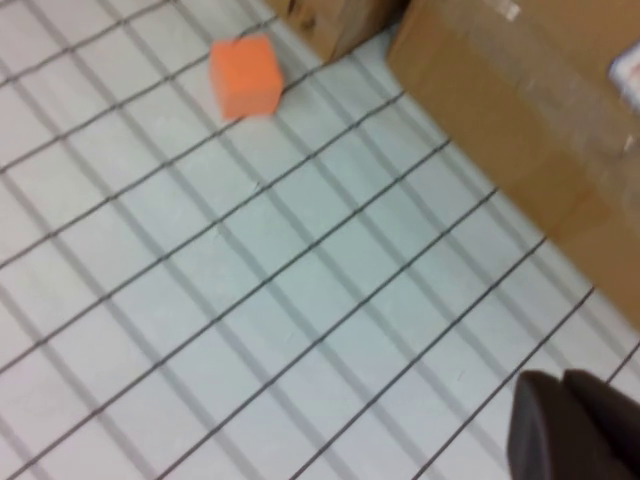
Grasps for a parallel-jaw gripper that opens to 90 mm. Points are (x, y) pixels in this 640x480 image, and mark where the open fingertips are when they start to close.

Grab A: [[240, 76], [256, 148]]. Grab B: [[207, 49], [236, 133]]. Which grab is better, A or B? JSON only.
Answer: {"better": "B", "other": "finger_hits_object"}

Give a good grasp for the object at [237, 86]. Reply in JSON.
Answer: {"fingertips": [[195, 92], [285, 83]]}

